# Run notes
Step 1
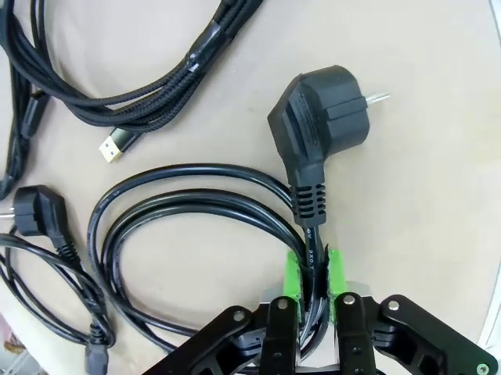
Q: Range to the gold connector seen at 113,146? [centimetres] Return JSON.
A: {"estimate_cm": 15.2}
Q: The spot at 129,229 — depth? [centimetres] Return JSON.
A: {"estimate_cm": 17.2}
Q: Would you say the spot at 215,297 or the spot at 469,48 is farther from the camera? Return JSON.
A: {"estimate": "spot at 215,297"}
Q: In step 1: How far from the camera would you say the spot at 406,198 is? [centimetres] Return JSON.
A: {"estimate_cm": 14.6}
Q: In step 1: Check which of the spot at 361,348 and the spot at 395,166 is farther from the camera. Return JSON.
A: {"estimate": "spot at 395,166"}
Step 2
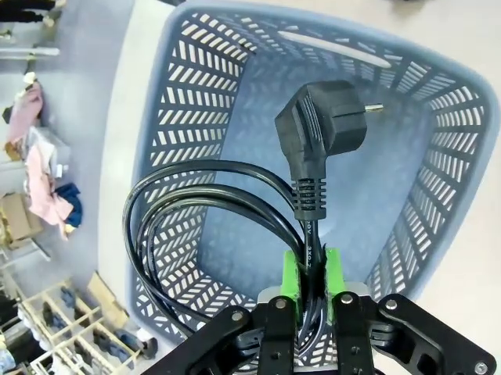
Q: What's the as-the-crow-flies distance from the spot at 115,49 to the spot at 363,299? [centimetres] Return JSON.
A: {"estimate_cm": 191.2}
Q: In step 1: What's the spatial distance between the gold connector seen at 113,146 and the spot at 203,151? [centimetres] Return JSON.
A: {"estimate_cm": 5.5}
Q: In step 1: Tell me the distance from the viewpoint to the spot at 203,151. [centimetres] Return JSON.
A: {"estimate_cm": 15.2}
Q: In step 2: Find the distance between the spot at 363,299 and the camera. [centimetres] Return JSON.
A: {"estimate_cm": 10.1}
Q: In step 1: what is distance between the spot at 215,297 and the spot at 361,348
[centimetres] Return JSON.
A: {"estimate_cm": 13.3}
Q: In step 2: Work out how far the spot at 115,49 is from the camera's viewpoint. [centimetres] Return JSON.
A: {"estimate_cm": 149.5}
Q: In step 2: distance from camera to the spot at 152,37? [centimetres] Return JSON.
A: {"estimate_cm": 135.8}
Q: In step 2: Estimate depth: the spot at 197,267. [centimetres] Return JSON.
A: {"estimate_cm": 36.5}
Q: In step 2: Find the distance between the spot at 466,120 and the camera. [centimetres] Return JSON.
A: {"estimate_cm": 14.1}
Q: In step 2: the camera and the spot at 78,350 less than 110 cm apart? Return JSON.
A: {"estimate": false}
